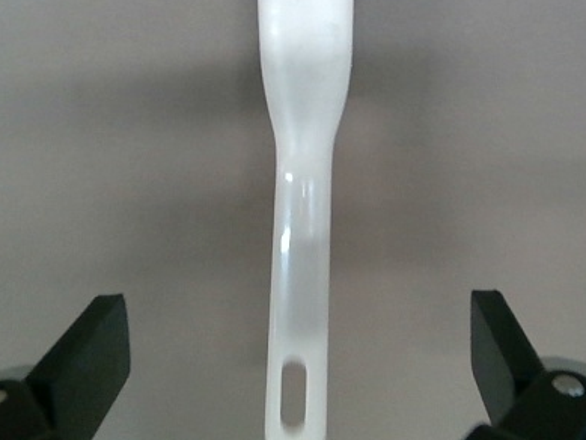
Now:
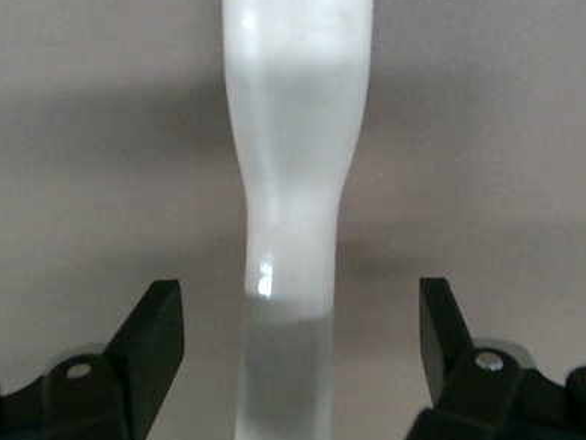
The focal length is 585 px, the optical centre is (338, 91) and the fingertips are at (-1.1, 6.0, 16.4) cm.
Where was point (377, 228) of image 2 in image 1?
[369, 168]
